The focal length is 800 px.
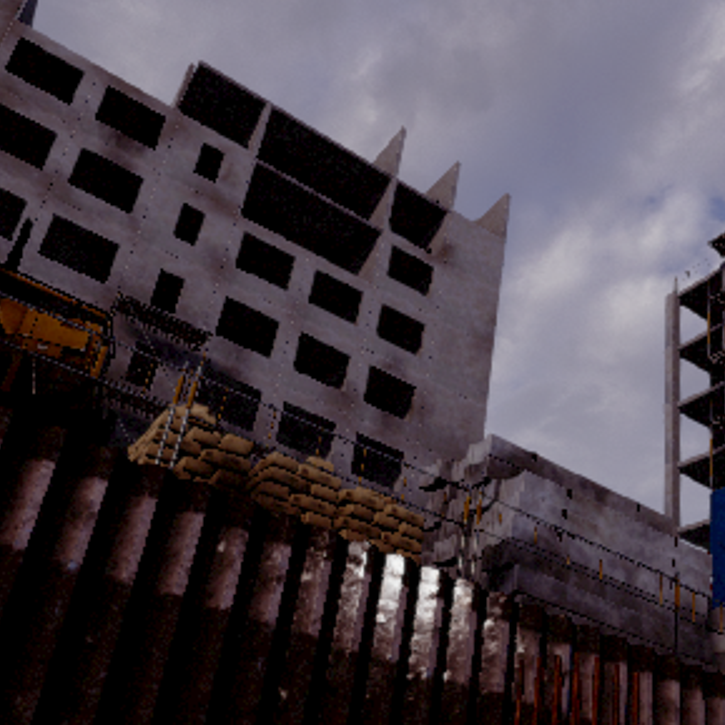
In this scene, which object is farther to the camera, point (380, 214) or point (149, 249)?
point (380, 214)

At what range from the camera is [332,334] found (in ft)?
135

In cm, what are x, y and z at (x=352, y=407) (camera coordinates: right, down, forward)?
(-53, 245, 3985)

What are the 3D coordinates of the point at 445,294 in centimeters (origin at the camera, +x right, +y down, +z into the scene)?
(463, -346, 4660)

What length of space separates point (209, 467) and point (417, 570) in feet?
9.07

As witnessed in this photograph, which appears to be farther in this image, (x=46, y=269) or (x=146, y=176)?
(x=146, y=176)

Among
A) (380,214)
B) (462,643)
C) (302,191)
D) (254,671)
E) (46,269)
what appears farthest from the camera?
(380,214)

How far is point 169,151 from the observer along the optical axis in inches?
1605

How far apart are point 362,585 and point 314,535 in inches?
30.1

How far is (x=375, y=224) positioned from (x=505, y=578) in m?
38.5

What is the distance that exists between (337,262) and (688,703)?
40071 millimetres

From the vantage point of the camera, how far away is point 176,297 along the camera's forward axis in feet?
132

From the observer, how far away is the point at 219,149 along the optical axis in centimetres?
4245

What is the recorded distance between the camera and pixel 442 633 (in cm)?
896

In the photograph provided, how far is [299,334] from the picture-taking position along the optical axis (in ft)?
132

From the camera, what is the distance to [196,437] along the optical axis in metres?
9.61

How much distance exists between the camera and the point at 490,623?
9355 mm

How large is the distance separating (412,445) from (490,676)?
104ft

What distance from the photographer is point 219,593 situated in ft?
25.4

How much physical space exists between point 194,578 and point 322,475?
8.91 feet

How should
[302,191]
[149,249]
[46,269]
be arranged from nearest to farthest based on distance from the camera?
[46,269], [149,249], [302,191]

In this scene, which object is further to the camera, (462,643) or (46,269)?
(46,269)

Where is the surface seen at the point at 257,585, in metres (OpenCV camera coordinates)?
(-1.10, 2.34, 8.08)
